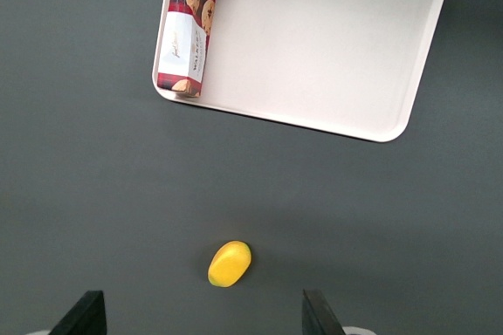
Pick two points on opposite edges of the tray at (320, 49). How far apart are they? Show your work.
Actual span ≈ 30.0 cm
Opposite edges: (215, 15), (425, 57)
Span in pixels = √((425 - 215)² + (57 - 15)²) = 214 px
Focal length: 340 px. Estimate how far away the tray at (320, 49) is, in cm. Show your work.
Depth = focal length × actual span / span in pixels = 340 × 30.0 / 214 = 47.7 cm
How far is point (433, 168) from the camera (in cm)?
49.7
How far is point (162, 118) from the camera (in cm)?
52.0
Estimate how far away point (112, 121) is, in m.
0.528
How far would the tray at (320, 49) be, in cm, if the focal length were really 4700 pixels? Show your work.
Depth = focal length × actual span / span in pixels = 4700 × 30.0 / 214 = 658.9 cm
